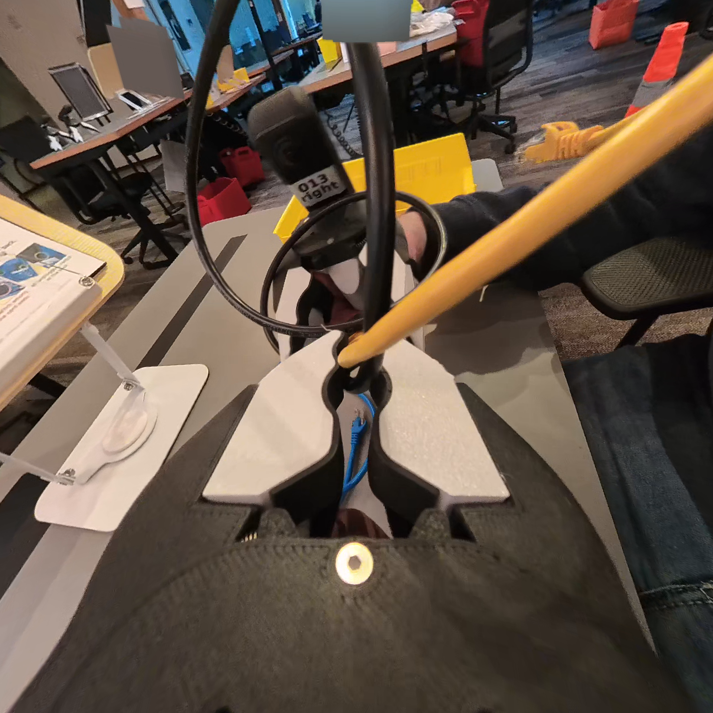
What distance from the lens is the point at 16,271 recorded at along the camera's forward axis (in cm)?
31.1

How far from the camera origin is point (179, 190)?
10.168 feet

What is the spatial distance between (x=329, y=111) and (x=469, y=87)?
2.783 m

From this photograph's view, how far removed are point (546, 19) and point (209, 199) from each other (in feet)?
18.185

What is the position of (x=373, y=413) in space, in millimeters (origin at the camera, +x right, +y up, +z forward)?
(18, -62, 327)

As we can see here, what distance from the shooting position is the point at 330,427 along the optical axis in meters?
0.079

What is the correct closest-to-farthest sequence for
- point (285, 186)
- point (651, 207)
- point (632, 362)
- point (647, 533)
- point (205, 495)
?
point (205, 495)
point (647, 533)
point (651, 207)
point (632, 362)
point (285, 186)

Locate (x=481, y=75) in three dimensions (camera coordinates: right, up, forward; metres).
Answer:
(0.768, 1.724, 1.833)

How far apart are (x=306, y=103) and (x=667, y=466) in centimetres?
37.2

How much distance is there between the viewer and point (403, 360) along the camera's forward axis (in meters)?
0.104

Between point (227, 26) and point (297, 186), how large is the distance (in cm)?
11.5

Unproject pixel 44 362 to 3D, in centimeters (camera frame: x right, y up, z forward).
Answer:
(-30.8, -0.6, 29.6)

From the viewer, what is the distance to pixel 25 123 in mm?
1956

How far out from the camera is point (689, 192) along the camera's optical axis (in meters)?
0.255

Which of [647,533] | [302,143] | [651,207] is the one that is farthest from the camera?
[651,207]

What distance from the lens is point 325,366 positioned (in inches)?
3.98

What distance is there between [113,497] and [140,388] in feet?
0.519

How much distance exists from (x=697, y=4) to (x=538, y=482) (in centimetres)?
478.6

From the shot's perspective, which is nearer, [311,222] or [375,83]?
[375,83]

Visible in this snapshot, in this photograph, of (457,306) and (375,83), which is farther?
(457,306)

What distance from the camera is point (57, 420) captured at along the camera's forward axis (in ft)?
1.561

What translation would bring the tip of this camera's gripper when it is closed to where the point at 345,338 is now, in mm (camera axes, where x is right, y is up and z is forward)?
(-4, -3, -22)

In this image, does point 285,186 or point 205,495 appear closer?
point 205,495

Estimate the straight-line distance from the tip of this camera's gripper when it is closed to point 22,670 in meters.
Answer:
0.436

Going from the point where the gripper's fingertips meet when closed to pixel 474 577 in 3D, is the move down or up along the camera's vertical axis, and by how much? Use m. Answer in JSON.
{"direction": "down", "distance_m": 0.045}

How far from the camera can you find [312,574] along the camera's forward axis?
48 millimetres

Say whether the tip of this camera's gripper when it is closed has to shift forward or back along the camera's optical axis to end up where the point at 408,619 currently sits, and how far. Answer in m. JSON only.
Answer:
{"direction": "back", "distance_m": 0.100}
